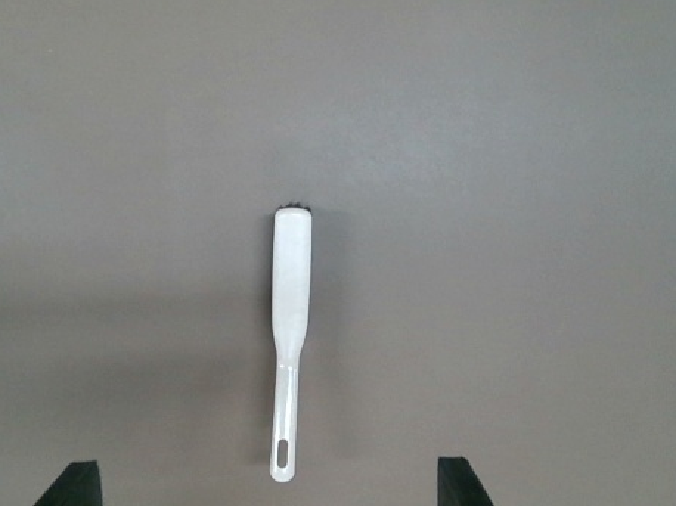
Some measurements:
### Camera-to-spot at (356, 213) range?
24.9 inches

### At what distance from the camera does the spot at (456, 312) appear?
25.5 inches

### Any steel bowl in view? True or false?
False

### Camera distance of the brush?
23.3 inches

